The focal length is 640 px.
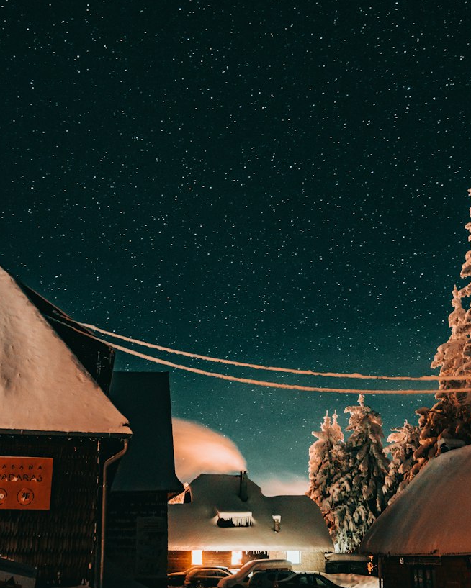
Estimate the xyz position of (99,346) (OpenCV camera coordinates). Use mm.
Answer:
(-4378, 1715, 20453)

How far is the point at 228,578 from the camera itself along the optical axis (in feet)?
111

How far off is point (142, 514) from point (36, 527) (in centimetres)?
1032

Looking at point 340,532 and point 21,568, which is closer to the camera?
point 21,568

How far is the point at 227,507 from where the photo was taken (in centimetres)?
5001

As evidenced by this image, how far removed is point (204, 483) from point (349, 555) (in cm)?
1296

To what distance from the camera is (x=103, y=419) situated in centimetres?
1357

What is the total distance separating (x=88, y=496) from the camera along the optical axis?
43.5ft

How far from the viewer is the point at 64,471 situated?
13.3 metres

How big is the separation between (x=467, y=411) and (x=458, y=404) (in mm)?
546

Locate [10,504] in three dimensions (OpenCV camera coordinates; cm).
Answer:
(-455, 427, 1263)

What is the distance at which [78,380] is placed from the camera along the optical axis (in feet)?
46.7

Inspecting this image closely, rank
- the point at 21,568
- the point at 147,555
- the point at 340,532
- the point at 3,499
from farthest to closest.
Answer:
the point at 340,532, the point at 147,555, the point at 3,499, the point at 21,568

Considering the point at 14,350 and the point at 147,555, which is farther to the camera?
the point at 147,555

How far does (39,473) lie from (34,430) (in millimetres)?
918

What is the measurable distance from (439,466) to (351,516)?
2919 centimetres

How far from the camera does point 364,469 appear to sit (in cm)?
4956

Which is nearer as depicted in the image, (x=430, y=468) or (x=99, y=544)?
(x=99, y=544)

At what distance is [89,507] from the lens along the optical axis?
520 inches

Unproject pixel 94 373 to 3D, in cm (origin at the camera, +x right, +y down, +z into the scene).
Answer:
(-450, 257, 2020)

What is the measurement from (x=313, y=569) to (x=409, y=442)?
1204 cm

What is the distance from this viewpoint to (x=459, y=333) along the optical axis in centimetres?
3184

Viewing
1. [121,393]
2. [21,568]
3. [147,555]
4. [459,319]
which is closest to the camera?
[21,568]
